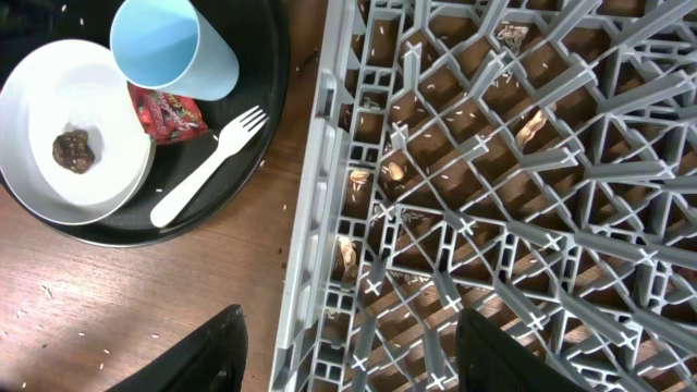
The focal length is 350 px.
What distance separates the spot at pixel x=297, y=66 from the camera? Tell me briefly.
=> 33.9 centimeters or so.
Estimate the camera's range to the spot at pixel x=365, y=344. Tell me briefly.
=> The spot at pixel x=365, y=344 sits about 28.7 centimeters away.
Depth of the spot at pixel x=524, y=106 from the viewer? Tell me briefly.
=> Looks like 29.8 centimeters.
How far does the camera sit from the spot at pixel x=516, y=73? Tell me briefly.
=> Its depth is about 29.3 centimeters.
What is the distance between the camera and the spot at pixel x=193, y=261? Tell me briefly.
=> That's 36.3 centimeters.
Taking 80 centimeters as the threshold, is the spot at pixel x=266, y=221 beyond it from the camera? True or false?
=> false
